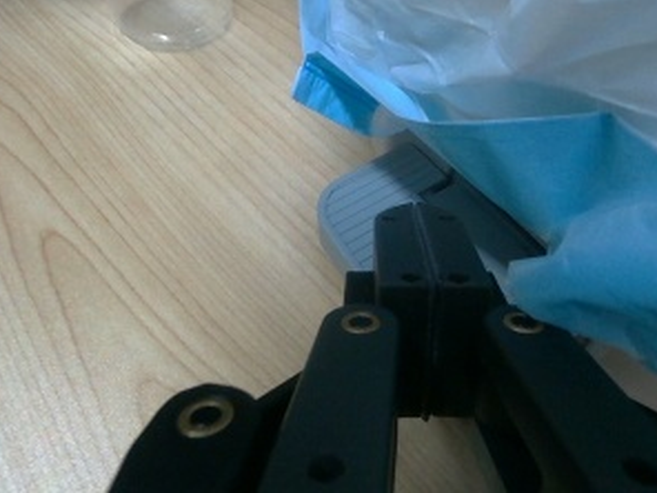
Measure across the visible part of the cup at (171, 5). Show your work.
Physical size ≈ 4.8 cm
Edge pixels: (107, 5), (231, 5)
Size in pixels = 231 - 107 = 124 px
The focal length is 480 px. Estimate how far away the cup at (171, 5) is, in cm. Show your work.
Depth = focal length * physical size / size in pixels = 480 * 4.8 / 124 = 18.6 cm
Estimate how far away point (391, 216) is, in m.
0.100
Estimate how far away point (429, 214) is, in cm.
9.9
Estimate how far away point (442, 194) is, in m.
0.121
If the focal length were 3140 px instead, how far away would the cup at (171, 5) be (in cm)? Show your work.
Depth = focal length * physical size / size in pixels = 3140 * 4.8 / 124 = 121.5 cm
